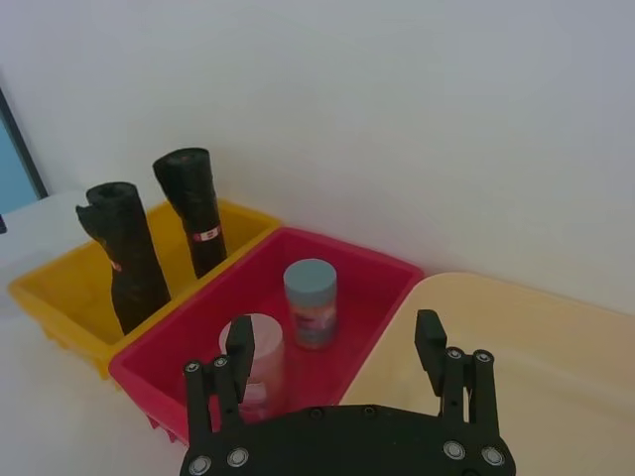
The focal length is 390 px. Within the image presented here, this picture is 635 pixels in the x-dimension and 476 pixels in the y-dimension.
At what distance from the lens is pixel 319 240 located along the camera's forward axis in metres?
0.436

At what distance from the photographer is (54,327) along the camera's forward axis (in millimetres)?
338

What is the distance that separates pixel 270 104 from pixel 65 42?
35.3 centimetres

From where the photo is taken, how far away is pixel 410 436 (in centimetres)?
10.3

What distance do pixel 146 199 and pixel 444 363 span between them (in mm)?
586

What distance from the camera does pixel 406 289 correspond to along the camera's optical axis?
0.365m

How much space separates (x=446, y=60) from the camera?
296mm

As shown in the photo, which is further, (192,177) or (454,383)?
(192,177)

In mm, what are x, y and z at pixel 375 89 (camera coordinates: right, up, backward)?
(52, 128, -336)

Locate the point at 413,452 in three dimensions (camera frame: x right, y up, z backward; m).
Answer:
(0.025, -0.055, -0.099)

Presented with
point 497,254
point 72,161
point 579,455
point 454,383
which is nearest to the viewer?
point 454,383

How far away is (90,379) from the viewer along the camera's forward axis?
0.371 m

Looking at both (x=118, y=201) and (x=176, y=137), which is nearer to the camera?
(x=118, y=201)

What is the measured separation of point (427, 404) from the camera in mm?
339

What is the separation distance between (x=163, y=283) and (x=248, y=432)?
0.317 metres

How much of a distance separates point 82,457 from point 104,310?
6.73 inches

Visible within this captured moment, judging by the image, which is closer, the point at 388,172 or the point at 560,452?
the point at 560,452

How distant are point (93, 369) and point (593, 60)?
48.2cm

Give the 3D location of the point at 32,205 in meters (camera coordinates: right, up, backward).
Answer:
(-0.490, 0.057, -0.671)

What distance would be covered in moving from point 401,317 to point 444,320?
0.242 feet

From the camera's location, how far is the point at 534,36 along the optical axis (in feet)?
0.856

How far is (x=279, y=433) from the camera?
4.14 inches

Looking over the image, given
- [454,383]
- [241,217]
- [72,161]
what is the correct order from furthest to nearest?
1. [72,161]
2. [241,217]
3. [454,383]
